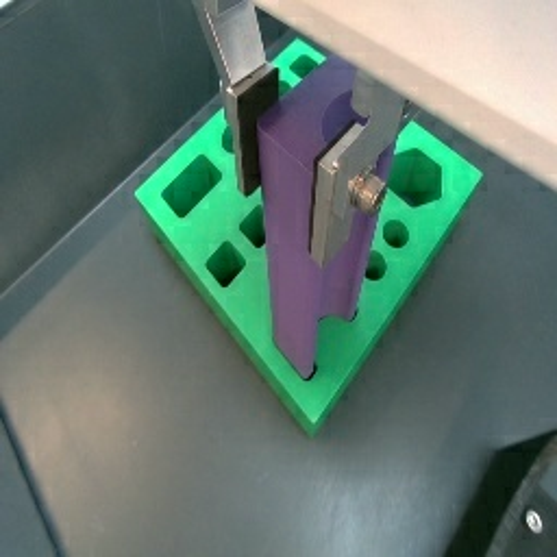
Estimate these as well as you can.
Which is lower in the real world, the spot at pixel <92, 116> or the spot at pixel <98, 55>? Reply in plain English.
It's the spot at pixel <92, 116>.

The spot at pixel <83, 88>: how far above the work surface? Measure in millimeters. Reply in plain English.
It's 80 mm up.

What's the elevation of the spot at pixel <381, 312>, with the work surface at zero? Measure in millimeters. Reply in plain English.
Its height is 49 mm.

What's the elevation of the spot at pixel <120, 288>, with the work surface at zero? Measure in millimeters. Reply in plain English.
Its height is 0 mm.

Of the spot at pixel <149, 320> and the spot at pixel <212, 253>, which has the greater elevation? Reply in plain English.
The spot at pixel <212, 253> is higher.

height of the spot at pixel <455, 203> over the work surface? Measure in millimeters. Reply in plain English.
Its height is 50 mm.

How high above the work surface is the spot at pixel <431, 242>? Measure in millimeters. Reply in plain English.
Its height is 50 mm.

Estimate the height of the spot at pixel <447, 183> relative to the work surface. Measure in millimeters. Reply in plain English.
It's 50 mm up.

